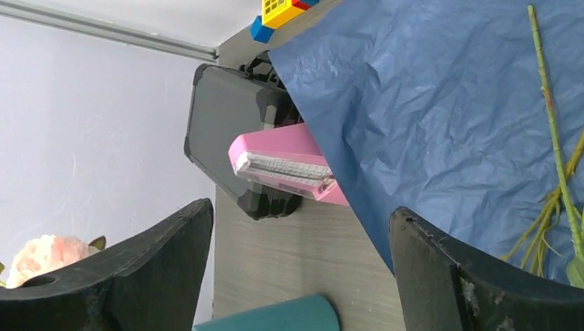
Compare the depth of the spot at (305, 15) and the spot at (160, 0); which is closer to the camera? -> The spot at (305, 15)
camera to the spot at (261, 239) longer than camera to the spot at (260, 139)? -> Yes
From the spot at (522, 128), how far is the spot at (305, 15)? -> 44.7cm
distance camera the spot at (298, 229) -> 68.9cm
